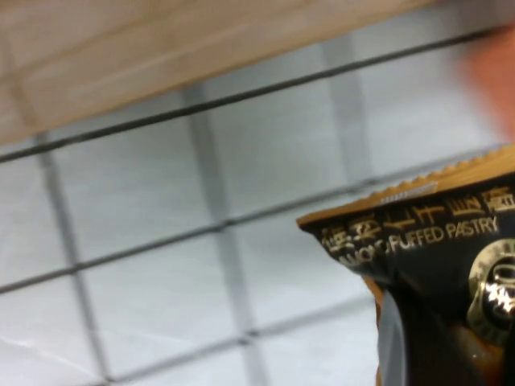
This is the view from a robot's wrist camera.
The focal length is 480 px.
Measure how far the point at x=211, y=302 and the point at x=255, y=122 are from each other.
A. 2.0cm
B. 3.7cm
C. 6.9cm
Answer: C
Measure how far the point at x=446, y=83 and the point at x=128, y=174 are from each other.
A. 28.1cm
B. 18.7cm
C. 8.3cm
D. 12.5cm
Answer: D
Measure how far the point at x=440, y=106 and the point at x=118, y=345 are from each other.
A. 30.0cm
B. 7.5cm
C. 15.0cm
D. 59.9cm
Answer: C
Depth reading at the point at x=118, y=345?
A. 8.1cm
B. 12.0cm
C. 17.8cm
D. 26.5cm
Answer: C
